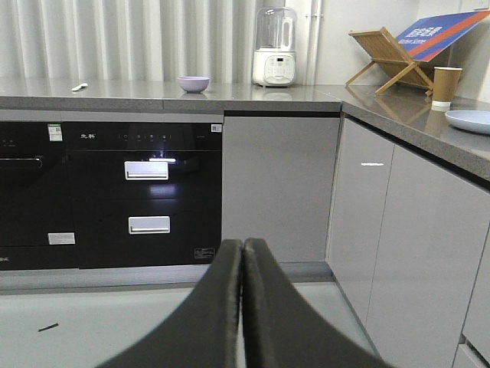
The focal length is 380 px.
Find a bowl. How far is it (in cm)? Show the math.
Pixel: (194, 84)
Endpoints: (179, 84), (207, 84)
Size in the image = 207 − 179 = 28 px
Physical size ≈ 11.5 cm
Depth = focal length × physical size / size in the image = 380 × 11.5 / 28 = 156.1 cm
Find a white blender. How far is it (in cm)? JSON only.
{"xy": [274, 55], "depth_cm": 181.0}
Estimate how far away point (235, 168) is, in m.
1.54
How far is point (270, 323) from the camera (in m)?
0.07
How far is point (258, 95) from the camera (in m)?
1.60
